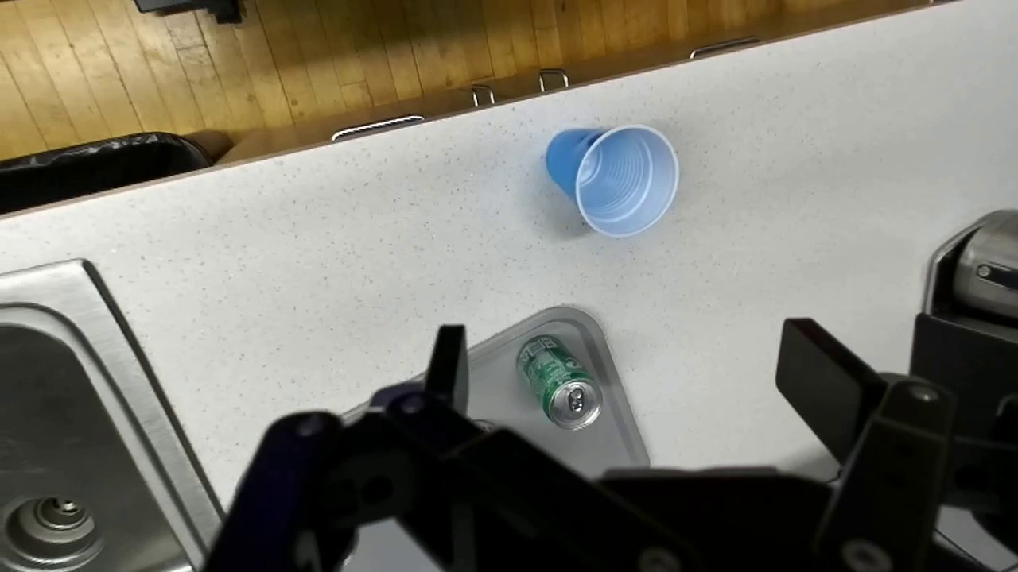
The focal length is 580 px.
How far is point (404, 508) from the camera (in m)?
0.11
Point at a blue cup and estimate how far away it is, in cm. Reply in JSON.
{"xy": [616, 182], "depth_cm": 54.5}
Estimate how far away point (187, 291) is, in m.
0.51
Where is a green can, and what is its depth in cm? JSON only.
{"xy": [559, 382], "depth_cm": 53.3}
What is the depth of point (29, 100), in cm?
113.7
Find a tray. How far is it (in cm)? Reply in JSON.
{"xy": [610, 372], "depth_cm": 66.2}
